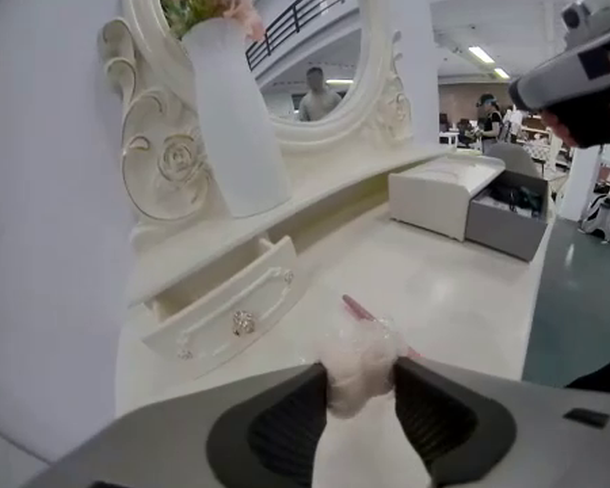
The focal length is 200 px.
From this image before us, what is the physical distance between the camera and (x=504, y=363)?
0.333 feet

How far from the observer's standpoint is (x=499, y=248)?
19.8cm

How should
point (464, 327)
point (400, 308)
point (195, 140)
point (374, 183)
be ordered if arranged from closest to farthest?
point (464, 327)
point (400, 308)
point (195, 140)
point (374, 183)

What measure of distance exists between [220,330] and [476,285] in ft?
0.907

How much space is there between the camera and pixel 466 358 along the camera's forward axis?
0.122 m

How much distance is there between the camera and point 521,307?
0.434ft

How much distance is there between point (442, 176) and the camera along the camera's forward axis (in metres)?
0.286

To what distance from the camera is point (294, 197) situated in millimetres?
295

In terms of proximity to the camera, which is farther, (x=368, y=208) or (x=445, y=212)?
(x=368, y=208)

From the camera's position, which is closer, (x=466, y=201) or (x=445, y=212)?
(x=466, y=201)

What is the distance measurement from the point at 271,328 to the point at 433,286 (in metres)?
0.190

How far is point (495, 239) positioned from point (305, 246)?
29.3 centimetres

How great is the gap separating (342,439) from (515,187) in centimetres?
50.7

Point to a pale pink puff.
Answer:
(359, 361)

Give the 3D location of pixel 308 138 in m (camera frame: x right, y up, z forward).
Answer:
(0.001, 0.196, 0.366)

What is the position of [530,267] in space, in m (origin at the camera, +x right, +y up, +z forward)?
(0.283, -0.025, 0.162)

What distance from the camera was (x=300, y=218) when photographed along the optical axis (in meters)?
0.393

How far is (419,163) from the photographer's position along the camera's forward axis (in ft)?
1.296
